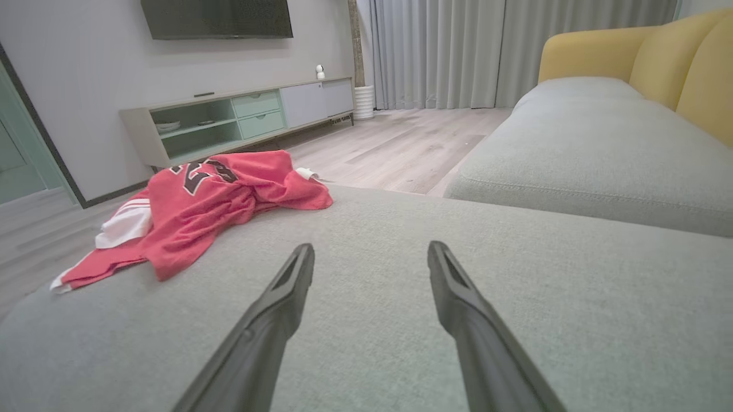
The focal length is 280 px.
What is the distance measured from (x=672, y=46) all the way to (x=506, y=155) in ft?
4.525

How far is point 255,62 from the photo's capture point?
2483 mm

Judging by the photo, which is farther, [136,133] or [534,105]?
[136,133]

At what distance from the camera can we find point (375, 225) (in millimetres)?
356

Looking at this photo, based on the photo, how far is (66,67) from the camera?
150.8 centimetres

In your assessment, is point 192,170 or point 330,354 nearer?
point 330,354

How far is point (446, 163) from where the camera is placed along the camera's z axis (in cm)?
173.3

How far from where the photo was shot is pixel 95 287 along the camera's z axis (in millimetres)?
325

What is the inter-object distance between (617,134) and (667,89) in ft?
3.065

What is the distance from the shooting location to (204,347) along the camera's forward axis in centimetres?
22.5

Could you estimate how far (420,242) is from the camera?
0.305 metres

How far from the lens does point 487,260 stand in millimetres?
265

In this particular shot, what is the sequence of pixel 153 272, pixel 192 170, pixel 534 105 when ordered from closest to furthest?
pixel 153 272
pixel 192 170
pixel 534 105

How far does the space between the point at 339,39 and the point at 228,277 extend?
3.771 metres

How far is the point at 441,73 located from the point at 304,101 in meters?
1.961

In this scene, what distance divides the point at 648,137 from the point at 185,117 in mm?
2306

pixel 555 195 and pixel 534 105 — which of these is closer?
pixel 555 195

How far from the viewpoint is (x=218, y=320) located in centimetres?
24.7

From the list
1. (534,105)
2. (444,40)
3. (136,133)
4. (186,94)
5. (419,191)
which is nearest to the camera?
(534,105)

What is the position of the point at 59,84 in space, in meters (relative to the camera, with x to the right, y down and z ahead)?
(-1.747, -0.820, 1.501)

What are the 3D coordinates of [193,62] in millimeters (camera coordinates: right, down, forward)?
(-1294, -1249, 2065)

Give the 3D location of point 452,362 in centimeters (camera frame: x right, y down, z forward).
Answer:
(5.6, 8.7, 18.2)

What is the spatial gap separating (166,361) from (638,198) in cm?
67.1
